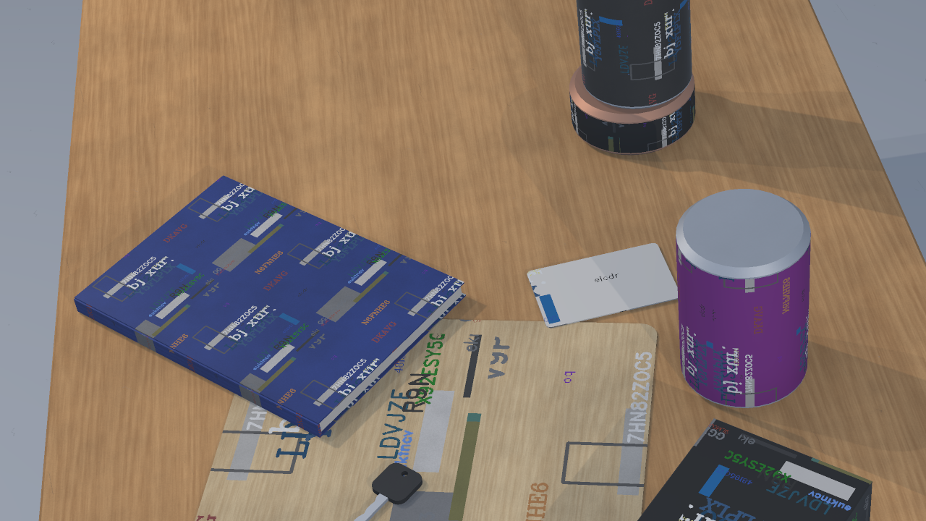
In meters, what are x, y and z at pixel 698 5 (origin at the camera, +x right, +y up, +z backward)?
(0.175, 0.189, -1.384)

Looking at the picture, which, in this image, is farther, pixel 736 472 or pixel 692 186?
pixel 692 186

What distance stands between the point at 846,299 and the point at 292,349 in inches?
13.33

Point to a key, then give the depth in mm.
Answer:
[392,488], 1056 mm

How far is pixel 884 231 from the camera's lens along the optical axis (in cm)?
117.9

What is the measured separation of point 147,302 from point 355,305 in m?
0.13

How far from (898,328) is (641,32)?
250 mm

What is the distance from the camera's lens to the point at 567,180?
1.25 metres

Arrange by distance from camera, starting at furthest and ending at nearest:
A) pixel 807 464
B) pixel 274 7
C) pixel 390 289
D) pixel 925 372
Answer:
pixel 274 7 → pixel 390 289 → pixel 925 372 → pixel 807 464

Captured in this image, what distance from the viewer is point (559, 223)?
3.992 feet

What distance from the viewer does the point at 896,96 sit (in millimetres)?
2463

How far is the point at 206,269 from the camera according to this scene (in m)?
1.20

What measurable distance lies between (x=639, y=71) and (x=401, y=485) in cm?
33.2

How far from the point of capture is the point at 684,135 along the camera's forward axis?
127.1 centimetres

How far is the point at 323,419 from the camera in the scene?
1095 mm

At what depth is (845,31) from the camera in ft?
8.47

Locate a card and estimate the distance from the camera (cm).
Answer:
(602, 285), 116.6 cm

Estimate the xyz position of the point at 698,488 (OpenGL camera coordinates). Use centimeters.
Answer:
(12.5, -12.1, -99.0)

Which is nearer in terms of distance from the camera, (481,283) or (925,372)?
(925,372)
